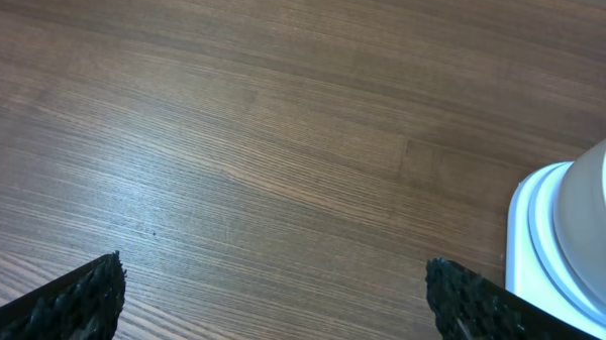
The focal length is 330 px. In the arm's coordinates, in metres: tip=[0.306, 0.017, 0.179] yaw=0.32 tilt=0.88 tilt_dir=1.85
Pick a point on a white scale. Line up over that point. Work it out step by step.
White scale: at (541, 279)
Where the gripper would land: (269, 294)
Offset right in the image ≈ 0.221 m
Offset up in the image ≈ 0.013 m
Image right, in the arm's axes = (cos(yaw), sin(yaw)) = (cos(0.32), sin(0.32)) = (0.949, 0.315)
Image up, in the arm's axes = (-sin(yaw), cos(yaw)) = (-0.315, 0.949)
Move = offset right × image right + offset up × image up = 0.221 × (0.949, 0.315) + 0.013 × (-0.315, 0.949) = (0.206, 0.082) m
Goal = tip + move = (0.306, 0.017) + (0.206, 0.082) = (0.512, 0.099) m
Distance to move = √(0.206² + 0.082²) = 0.222 m
Lined up to begin with (within 0.02 m)? 0.222 ≥ 0.02, so no
